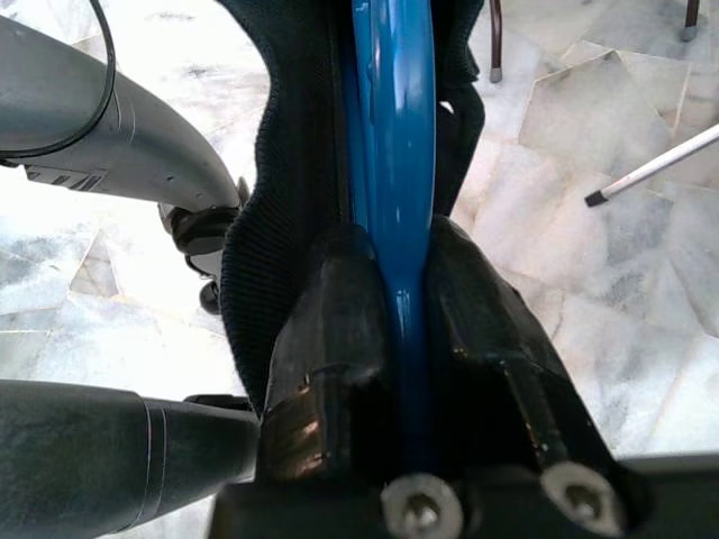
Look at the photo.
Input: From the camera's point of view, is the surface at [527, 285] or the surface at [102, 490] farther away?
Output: surface at [527, 285]
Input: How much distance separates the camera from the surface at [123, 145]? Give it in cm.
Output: 32.7
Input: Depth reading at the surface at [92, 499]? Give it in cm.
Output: 25.4
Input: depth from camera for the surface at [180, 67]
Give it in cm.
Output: 104.9
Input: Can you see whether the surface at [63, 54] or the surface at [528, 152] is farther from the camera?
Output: surface at [528, 152]
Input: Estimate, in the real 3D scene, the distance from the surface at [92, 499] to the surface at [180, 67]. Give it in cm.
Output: 102.1
